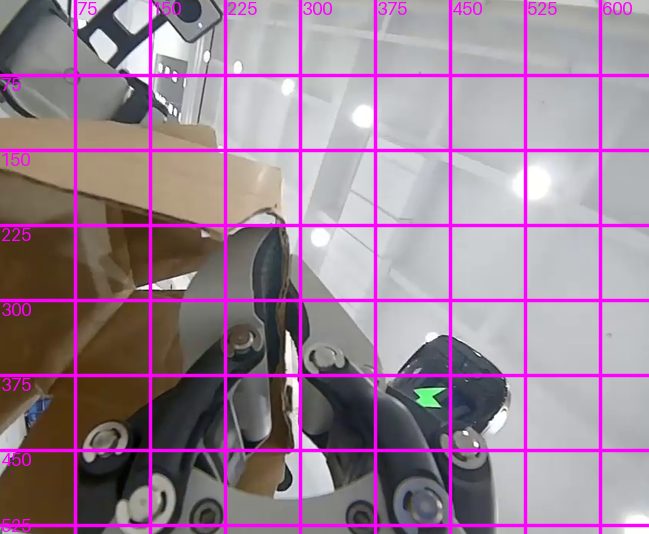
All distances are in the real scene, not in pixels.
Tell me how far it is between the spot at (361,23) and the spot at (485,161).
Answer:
That's roughly 4.50 meters.
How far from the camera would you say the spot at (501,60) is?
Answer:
I'd estimate 7.29 meters.
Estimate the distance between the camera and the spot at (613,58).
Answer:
Estimated at 5.92 meters.
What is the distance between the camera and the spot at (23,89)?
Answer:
It's 0.18 meters away.
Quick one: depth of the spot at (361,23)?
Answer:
It's 8.75 meters away.
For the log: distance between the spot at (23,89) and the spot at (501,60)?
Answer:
I get 8.87 meters.
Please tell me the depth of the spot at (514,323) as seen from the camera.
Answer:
It's roughly 7.54 meters from the lens.
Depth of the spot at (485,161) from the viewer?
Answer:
The depth is 7.80 meters.
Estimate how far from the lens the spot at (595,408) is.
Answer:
The camera is 6.61 meters from the spot at (595,408).
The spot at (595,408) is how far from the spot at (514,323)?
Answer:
About 1.88 meters.
